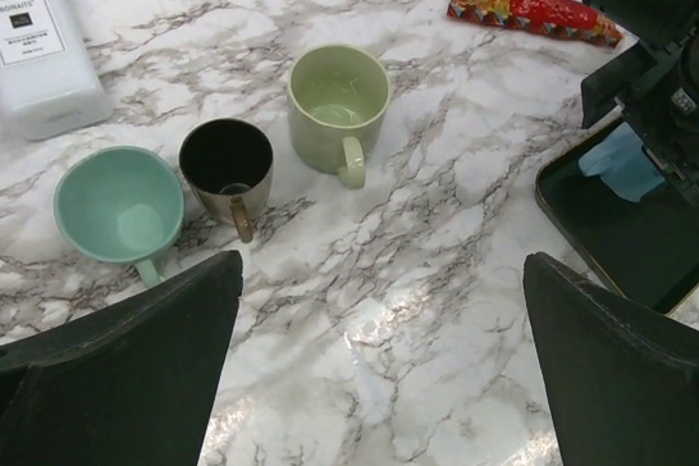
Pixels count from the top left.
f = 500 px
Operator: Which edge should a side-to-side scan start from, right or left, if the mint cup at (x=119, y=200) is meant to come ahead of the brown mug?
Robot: left
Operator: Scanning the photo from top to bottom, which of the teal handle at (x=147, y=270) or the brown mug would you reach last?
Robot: the teal handle
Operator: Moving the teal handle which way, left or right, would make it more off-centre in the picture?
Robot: left
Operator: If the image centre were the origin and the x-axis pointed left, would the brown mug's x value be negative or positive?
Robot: positive
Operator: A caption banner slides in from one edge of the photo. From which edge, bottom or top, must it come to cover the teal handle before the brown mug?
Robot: bottom
